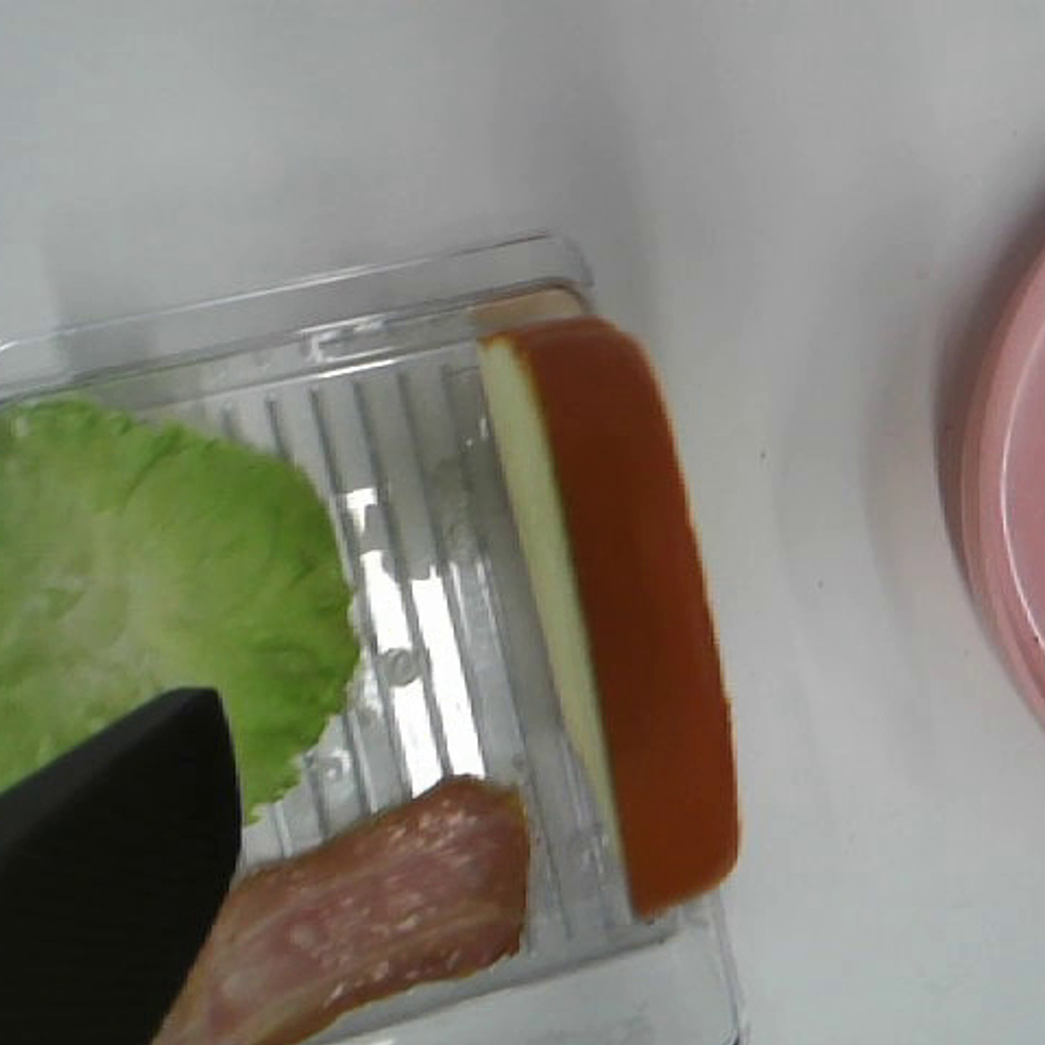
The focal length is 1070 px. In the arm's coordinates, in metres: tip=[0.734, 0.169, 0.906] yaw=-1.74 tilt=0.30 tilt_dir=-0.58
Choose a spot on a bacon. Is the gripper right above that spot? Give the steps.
Bacon: at (409, 899)
Where the gripper would land: (630, 679)
Gap right in the image ≈ -0.042 m
Gap up in the image ≈ -0.094 m
Image right, in the arm's axes = (cos(yaw), sin(yaw)) = (cos(-1.74), sin(-1.74)) = (-0.168, -0.986)
Image up, in the arm's axes = (-sin(yaw), cos(yaw)) = (0.986, -0.168)
Move = gap right · image right + gap up · image up = -0.042 · (-0.168, -0.986) + (-0.094) · (0.986, -0.168) = (-0.086, 0.057) m
Target = tip + move = (0.734, 0.169) + (-0.086, 0.057) = (0.648, 0.226) m
Length of the move = √((-0.086)² + 0.057²) = 0.103 m
Lined up (within 0.02 m)? 0.103 ≥ 0.02, so no
